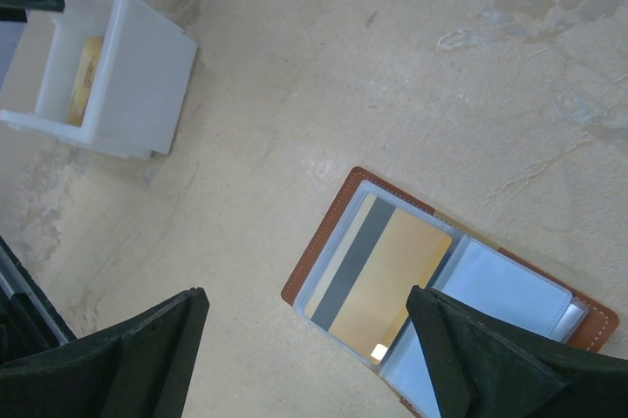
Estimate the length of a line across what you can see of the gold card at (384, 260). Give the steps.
True span ≈ 8.5 cm
Opposite edges: (339, 339), (411, 214)
Apparent span = √((411 − 339)² + (339 − 214)²) = 144 px
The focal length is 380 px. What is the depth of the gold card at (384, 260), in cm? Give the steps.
Depth = focal length × true span / apparent span = 380 × 8.5 / 144 = 22.4 cm
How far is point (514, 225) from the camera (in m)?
0.206
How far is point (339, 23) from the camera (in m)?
0.270
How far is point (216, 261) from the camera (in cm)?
30.0
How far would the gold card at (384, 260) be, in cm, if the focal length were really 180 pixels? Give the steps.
Depth = focal length × true span / apparent span = 180 × 8.5 / 144 = 10.6 cm
